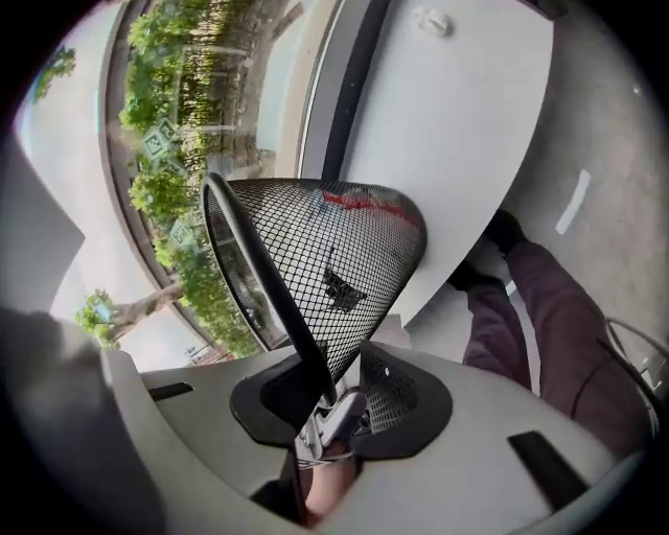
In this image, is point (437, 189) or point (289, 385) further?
point (437, 189)

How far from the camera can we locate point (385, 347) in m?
0.09

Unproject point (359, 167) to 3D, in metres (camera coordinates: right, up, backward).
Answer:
(0.039, 0.185, -0.266)

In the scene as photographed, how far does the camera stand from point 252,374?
0.06m

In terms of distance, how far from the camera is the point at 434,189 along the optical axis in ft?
0.66

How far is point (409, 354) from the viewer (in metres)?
0.07

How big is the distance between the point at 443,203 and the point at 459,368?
0.23m

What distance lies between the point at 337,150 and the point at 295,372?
32.8 cm

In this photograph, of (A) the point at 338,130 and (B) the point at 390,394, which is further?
(A) the point at 338,130

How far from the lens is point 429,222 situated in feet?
0.74

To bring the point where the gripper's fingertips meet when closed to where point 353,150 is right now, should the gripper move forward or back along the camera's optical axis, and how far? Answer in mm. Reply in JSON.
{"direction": "forward", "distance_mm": 151}

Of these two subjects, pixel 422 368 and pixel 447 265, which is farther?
pixel 447 265

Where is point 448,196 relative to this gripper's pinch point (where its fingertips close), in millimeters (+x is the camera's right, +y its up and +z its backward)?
(168, 154, -85)

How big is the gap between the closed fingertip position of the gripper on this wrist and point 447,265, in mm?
229

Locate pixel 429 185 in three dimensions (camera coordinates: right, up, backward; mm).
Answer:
(137, 123, -204)

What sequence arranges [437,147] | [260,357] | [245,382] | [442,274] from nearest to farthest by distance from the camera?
[245,382]
[260,357]
[437,147]
[442,274]

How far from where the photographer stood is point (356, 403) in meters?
0.14

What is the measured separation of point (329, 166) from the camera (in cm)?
26.9

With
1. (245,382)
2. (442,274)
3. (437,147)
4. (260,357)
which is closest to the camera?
(245,382)

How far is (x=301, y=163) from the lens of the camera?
0.29 metres

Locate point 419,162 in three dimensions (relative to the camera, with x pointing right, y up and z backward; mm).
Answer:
(123, 158, -198)

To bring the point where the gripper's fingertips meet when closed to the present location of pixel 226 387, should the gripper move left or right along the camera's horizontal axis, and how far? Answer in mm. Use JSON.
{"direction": "left", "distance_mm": 38}

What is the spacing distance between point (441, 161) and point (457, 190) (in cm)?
4.8

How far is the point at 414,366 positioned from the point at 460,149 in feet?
0.86

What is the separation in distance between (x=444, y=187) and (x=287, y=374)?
275 millimetres

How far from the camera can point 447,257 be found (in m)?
0.22

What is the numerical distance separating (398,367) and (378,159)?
292 millimetres
